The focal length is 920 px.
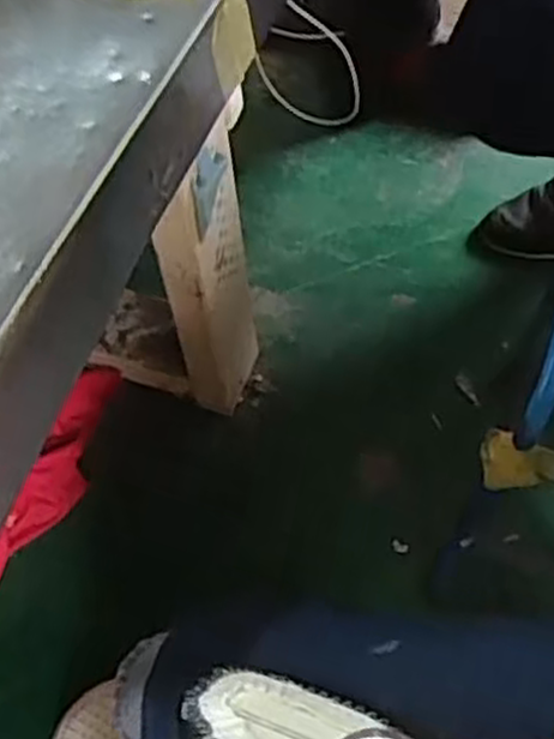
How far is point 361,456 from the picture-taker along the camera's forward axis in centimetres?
108.3

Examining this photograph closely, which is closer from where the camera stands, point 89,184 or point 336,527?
point 89,184

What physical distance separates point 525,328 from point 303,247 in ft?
1.047

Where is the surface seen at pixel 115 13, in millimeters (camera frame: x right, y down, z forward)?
(-81, -178, 456)

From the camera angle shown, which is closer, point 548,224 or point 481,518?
point 481,518

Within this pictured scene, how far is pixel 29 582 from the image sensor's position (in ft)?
3.350

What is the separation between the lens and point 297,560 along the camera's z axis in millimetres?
1033

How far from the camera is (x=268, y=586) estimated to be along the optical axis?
3.356 feet

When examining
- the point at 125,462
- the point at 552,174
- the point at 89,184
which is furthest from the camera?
the point at 552,174

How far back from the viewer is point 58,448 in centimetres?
106.9

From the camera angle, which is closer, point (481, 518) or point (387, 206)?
point (481, 518)

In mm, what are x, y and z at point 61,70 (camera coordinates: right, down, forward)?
(-103, -143, 434)

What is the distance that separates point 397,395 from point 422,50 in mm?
538

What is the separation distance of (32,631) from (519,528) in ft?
1.784

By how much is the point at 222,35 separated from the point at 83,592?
2.370ft

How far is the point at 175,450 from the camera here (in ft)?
3.597

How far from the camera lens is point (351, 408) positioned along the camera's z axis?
3.649 ft

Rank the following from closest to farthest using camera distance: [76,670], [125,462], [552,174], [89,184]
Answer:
[89,184] → [76,670] → [125,462] → [552,174]

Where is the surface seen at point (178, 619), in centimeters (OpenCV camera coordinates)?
(-10.9, 27.6, 100.8)

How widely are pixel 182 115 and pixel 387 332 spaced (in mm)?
742

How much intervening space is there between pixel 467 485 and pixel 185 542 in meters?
0.330

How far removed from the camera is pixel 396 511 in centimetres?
104.6

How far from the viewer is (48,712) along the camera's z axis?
3.112 ft
